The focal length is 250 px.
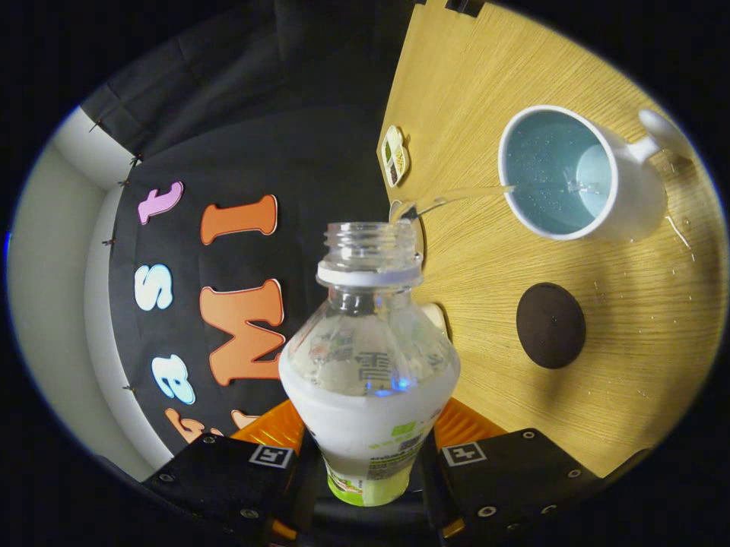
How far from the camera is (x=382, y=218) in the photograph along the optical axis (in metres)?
0.74

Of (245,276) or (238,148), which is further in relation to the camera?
(238,148)

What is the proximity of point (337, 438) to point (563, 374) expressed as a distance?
0.979 feet

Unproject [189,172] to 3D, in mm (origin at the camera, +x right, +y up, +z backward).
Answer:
(-731, 493, -768)

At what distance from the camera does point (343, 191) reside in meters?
0.76

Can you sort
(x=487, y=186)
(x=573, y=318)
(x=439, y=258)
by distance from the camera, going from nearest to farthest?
1. (x=573, y=318)
2. (x=487, y=186)
3. (x=439, y=258)

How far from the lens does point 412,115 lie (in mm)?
494

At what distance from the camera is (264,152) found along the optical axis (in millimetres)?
790

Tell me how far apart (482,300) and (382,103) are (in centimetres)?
106.0

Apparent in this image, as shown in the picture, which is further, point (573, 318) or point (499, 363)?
point (499, 363)

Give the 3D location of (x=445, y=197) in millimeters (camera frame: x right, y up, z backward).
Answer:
(154, 169, -445)

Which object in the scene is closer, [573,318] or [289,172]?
[573,318]

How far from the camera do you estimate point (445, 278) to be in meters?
0.52

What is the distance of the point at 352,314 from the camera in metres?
0.08

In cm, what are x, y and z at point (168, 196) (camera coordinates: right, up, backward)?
(-81.4, 37.8, -74.5)

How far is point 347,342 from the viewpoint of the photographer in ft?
0.25

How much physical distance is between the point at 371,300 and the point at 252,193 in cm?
83.8

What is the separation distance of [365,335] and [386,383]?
1.9cm

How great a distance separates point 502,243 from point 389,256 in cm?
31.2

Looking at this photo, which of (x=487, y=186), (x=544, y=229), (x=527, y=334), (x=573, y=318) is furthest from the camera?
(x=487, y=186)

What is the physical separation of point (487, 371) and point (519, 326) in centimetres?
14.5

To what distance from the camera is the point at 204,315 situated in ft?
2.10

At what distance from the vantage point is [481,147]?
1.009 ft
